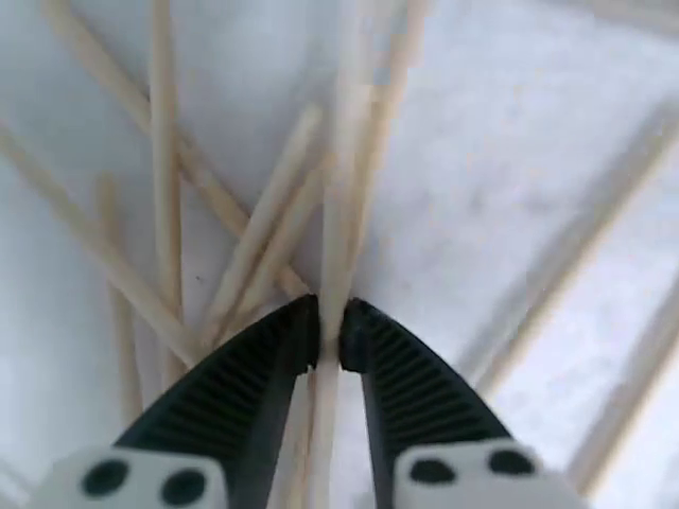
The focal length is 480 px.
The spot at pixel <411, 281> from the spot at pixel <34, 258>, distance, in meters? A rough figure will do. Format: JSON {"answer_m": 0.10}
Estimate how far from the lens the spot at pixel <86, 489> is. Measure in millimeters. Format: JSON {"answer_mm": 72}
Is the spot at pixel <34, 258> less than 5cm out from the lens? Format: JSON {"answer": false}
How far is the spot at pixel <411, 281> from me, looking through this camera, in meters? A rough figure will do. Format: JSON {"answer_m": 0.12}
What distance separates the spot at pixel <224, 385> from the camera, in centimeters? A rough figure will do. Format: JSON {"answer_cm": 10}
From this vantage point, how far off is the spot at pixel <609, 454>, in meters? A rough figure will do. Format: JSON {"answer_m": 0.12}
